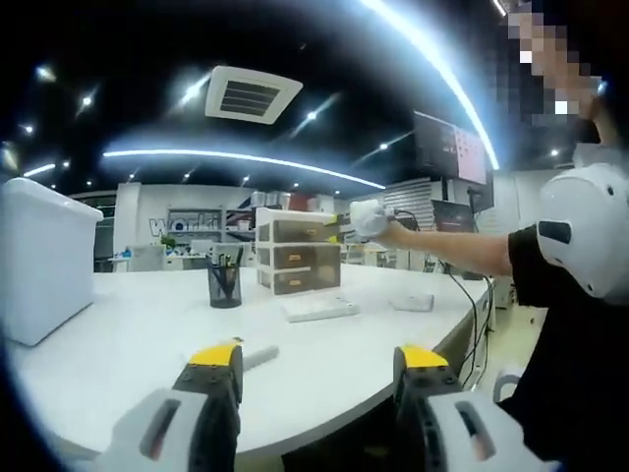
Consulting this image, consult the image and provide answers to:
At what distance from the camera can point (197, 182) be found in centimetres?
463.0

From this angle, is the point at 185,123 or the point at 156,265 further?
the point at 185,123

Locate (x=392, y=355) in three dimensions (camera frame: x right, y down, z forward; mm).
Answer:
(97, 139, 233)

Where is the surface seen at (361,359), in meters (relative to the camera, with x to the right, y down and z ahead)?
(0.054, 0.140, 0.232)

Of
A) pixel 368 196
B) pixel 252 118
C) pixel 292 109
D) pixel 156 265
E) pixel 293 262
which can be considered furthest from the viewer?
pixel 368 196

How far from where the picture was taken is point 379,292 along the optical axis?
1.907 feet

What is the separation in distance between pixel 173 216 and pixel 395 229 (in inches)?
214.85

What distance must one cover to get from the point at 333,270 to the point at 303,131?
3.178 m

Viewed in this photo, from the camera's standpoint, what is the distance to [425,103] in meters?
2.073

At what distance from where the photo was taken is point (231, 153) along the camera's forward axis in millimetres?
3232

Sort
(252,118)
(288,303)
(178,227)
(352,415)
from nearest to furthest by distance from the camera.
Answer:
(352,415), (288,303), (252,118), (178,227)

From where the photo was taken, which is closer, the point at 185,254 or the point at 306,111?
the point at 306,111

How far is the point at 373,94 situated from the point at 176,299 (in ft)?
9.599

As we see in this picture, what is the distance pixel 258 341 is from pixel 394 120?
3.453m

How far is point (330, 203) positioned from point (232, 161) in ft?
10.687

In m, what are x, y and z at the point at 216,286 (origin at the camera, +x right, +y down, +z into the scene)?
(-0.232, 0.086, 0.427)

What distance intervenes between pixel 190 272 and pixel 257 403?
0.987 m

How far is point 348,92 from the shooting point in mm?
2091

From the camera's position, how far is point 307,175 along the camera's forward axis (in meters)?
5.135

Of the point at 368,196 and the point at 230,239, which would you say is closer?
the point at 230,239

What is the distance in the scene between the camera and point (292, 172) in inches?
193.45

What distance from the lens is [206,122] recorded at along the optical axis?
2387 millimetres

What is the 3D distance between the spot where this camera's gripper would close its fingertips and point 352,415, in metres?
0.106

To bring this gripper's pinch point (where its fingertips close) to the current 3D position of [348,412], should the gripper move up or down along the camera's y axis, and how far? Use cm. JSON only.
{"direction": "down", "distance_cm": 9.5}

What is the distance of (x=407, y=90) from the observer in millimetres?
1889

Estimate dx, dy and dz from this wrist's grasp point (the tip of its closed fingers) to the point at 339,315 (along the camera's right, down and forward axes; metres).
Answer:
(0.044, 0.081, 0.270)

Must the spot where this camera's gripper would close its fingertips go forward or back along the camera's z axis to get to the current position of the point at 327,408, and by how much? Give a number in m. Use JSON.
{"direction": "forward", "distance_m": 0.021}
